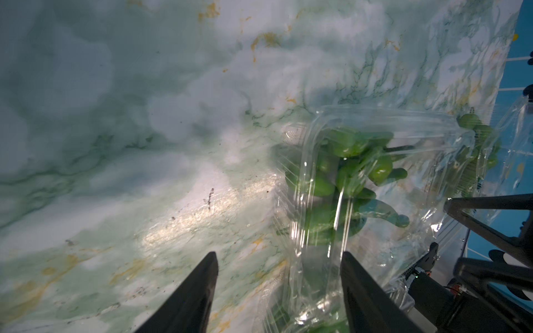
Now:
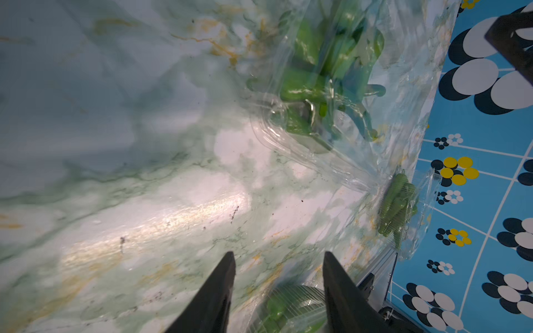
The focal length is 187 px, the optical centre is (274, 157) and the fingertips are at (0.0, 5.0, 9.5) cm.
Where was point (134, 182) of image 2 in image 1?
[53, 179]
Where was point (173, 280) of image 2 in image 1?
[154, 275]
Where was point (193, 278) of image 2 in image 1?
[178, 270]
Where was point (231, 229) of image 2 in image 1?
[211, 216]
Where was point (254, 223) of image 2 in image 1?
[243, 205]
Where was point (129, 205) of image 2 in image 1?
[60, 205]
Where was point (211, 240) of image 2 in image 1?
[188, 230]
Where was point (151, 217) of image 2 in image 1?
[96, 215]
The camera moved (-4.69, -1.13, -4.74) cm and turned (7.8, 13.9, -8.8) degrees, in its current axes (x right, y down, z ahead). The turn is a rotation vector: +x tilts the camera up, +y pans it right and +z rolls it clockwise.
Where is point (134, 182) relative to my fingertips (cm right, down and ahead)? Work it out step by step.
In image 1: (53, 179)
Lens distortion: small
Without the rotation = (53, 179) rotated by (-7.8, -13.9, 8.8) degrees = (-114, 166)
Parallax in x = -114 − 134 = -248 px
Pixels from centre = -114 − 274 = -388 px
Depth = (focal length × move right − pixels from centre × move ahead) / parallax = (187 × (-4.69) − (-388) × (-4.74)) / (-248) = (-877.03 − 1839.12) / (-248) = -2716.15 / (-248) = 11.0 cm
Right of the camera = (x − centre x) × depth / focal length = (134 − 274) × 11.0 / 187 = -8.2 cm
Down from the camera = (y − centre y) × depth / focal length = (182 − 157) × 11.0 / 187 = 1.5 cm
Offset = (right, down, depth) − fingertips = (-8.2, 1.5, 11.0) − (0.0, 5.0, 9.5) = (-8.2, -3.5, 1.5) cm
Would closing now pinch that exact spot? no
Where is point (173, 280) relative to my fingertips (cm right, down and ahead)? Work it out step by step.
In image 1: (154, 275)
Lens distortion: small
Without the rotation = (154, 275) rotated by (-7.8, -13.9, 8.8) degrees = (27, 320)
Parallax in x = 27 − 173 = -146 px
Pixels from centre = 27 − 274 = -247 px
Depth = (focal length × move right − pixels from centre × move ahead) / parallax = (187 × (-4.69) − (-247) × (-4.74)) / (-146) = (-877.03 − 1170.78) / (-146) = -2047.81 / (-146) = 14.0 cm
Right of the camera ≈ -7.6 cm
Down from the camera ≈ 8.7 cm
Offset = (right, down, depth) − fingertips = (-7.6, 8.7, 14.0) − (0.0, 5.0, 9.5) = (-7.6, 3.7, 4.5) cm
Would closing now pinch that exact spot? no
